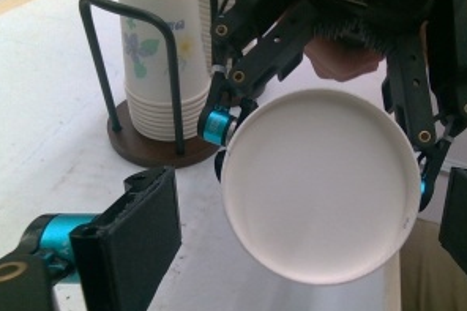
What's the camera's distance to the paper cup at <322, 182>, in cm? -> 10.3
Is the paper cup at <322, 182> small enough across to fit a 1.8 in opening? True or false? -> false
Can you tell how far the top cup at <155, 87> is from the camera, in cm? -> 26.2
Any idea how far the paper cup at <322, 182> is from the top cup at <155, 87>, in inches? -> 8.1
